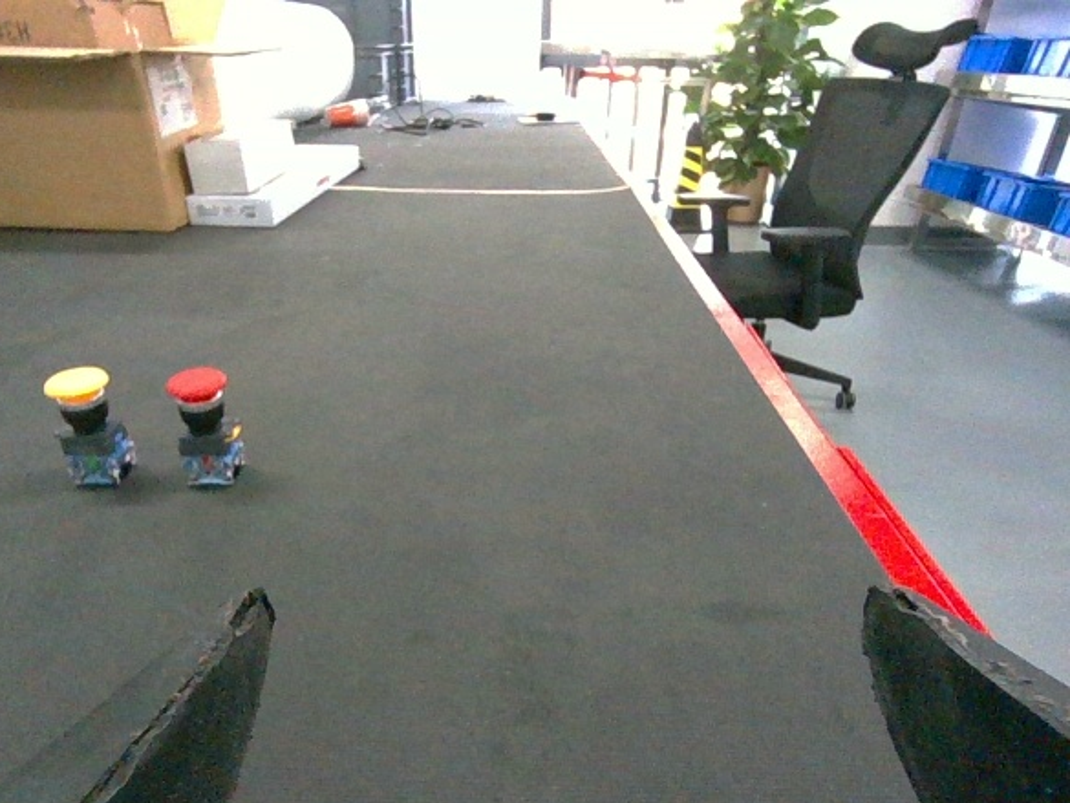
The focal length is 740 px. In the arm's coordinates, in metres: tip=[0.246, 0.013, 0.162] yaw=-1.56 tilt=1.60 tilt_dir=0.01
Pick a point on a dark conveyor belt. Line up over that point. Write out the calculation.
Dark conveyor belt: at (564, 575)
Where the gripper would land: below the image
Offset right in the image: about 0.030 m
Offset up in the image: about 0.278 m
Image right, in the arm's axes = (cos(yaw), sin(yaw)) = (cos(-1.56), sin(-1.56)) = (0.011, -1.000)
Image up, in the arm's axes = (-sin(yaw), cos(yaw)) = (1.000, 0.011)
Move = offset right * image right + offset up * image up = 0.030 * (0.011, -1.000) + 0.278 * (1.000, 0.011) = (0.278, -0.027) m
New position = tip + move = (0.246, 0.013) + (0.278, -0.027) = (0.524, -0.014) m
Distance to move = sqrt(0.278^2 + (-0.027)^2) = 0.279 m
Lined up before the move (within 0.02 m)? 0.279 >= 0.02, so no
